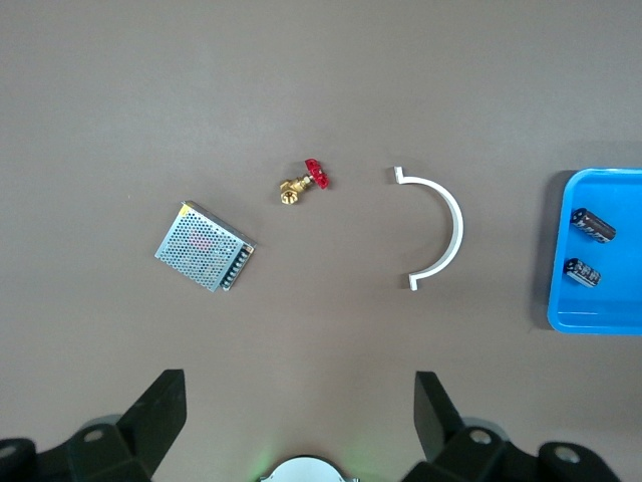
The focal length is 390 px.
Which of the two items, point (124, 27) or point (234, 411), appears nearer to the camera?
point (124, 27)

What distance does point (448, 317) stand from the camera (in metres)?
0.657

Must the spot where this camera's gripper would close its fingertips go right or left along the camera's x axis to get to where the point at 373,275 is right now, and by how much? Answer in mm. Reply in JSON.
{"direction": "right", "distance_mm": 92}

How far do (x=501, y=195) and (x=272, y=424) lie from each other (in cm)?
55.8

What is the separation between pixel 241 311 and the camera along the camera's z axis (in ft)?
2.173

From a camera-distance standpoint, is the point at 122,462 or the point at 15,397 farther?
the point at 15,397

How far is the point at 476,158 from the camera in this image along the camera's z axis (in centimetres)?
60.7

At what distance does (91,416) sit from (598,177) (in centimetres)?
94.7

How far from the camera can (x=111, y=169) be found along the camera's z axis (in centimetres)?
62.2

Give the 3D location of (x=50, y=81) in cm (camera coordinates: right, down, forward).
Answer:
(-42.4, -25.4, 59.8)

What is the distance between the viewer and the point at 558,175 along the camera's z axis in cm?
61.0

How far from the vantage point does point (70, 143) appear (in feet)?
2.017

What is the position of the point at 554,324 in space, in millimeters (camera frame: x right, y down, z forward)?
(372, 128, 624)

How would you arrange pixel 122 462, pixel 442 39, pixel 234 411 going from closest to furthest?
1. pixel 122 462
2. pixel 442 39
3. pixel 234 411

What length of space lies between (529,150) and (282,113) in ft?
1.275

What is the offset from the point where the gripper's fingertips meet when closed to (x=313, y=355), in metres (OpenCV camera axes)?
(-0.008, 0.130, 0.511)

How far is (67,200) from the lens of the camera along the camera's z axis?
63.2 centimetres

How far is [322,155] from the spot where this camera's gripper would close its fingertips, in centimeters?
49.1

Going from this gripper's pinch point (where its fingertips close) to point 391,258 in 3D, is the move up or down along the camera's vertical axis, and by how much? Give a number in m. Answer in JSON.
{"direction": "up", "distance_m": 0.041}

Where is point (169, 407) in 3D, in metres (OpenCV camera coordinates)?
(-0.055, 0.057, 0.136)

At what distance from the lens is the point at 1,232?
64.4 centimetres

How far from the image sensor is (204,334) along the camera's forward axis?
0.672m

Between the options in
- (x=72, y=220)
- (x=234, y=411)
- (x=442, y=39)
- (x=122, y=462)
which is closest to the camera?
(x=122, y=462)

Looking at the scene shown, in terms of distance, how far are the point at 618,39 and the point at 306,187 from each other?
1.675 feet

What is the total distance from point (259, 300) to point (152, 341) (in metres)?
0.205

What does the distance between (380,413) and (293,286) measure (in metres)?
0.280
